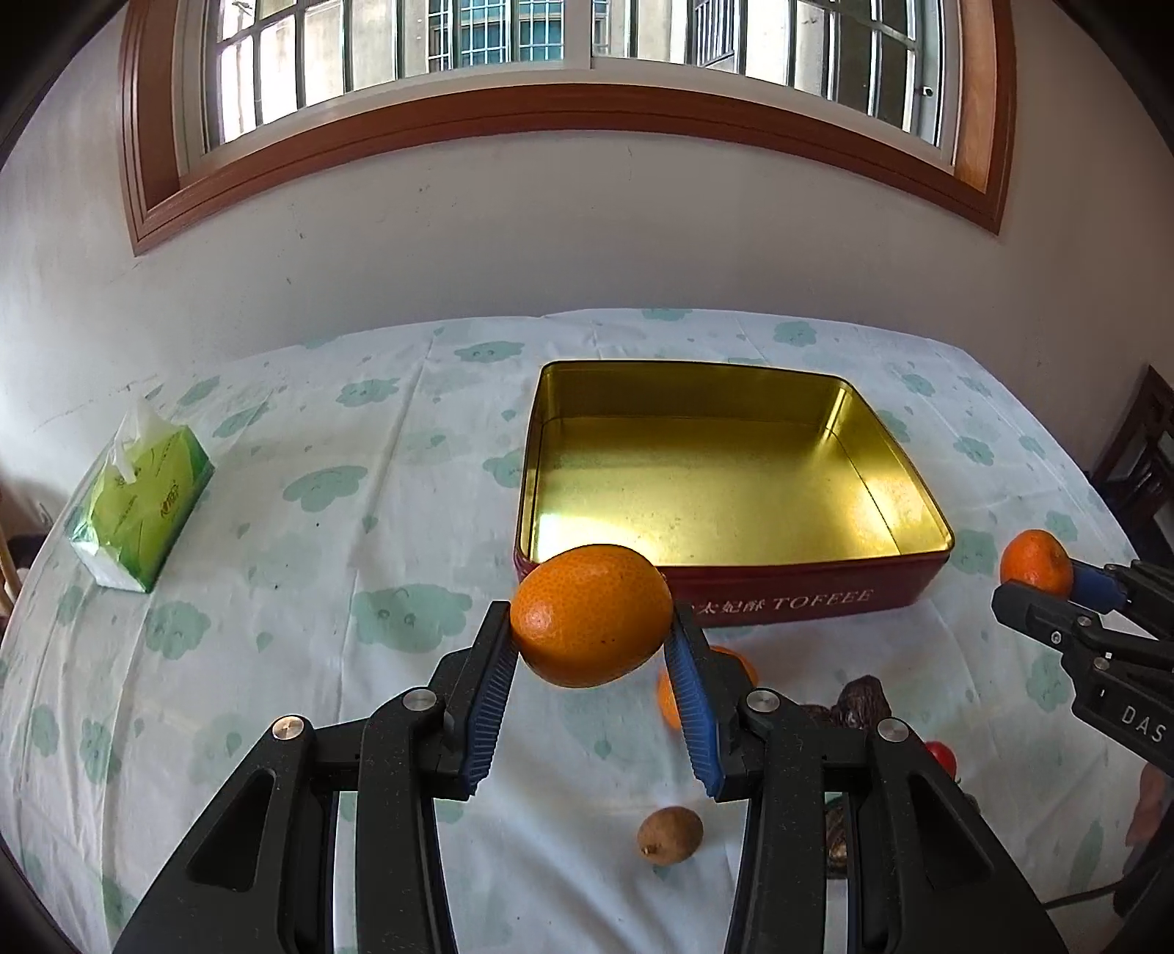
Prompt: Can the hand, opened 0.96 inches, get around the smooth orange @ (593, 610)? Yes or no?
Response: No.

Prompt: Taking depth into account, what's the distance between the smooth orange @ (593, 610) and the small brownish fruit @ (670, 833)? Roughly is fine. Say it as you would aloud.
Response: Four inches.

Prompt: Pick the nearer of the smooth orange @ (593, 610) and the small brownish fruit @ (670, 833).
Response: The smooth orange.

